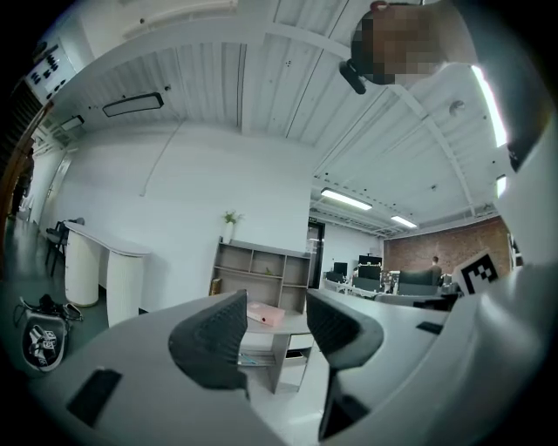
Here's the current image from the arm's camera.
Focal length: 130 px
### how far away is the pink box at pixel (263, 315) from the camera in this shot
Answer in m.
0.856

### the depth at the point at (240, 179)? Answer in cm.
140.7

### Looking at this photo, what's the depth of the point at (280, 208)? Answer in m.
1.433

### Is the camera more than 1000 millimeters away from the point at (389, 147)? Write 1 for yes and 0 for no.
1

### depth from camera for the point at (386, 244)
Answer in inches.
169.7

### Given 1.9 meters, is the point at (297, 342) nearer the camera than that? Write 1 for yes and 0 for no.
1

